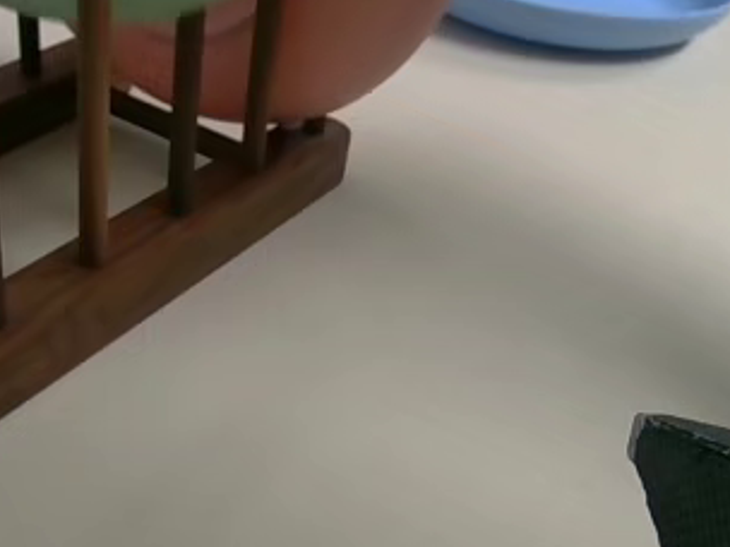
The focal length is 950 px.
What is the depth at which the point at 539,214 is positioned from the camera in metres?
0.352

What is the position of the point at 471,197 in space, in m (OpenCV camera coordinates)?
(0.037, -0.026, 0.354)

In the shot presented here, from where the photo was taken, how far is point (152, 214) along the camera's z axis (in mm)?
277

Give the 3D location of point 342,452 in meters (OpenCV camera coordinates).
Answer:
(-0.006, 0.045, 0.236)

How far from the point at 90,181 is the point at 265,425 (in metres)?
0.076

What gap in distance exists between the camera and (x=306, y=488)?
223 millimetres

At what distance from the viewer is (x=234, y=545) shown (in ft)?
0.670

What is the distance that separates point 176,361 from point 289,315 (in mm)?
40

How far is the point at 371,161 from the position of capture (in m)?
0.364

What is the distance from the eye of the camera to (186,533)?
0.205m

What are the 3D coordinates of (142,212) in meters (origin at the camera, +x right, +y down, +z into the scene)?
(-0.065, -0.018, 0.278)

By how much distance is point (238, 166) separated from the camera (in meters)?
0.309

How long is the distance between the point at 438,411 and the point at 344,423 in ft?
0.086

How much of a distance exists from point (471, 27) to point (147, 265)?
28.7cm

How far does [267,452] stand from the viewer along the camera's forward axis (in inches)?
9.10

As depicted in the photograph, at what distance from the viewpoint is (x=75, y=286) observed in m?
0.242
